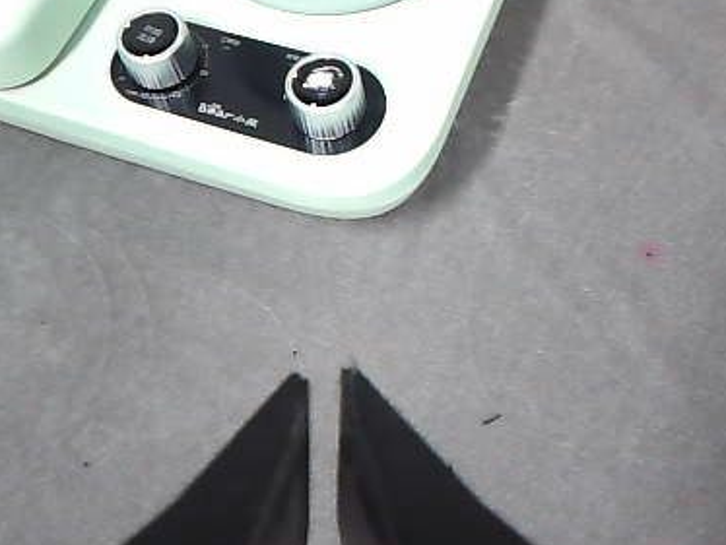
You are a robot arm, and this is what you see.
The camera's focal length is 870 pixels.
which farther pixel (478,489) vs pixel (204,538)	Pixel (478,489)
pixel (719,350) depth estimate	37.9 cm
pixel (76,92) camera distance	39.9 cm
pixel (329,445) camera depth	37.6 cm
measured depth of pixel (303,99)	36.5 cm
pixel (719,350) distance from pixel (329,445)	16.8 cm
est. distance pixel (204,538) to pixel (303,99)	29.9 cm
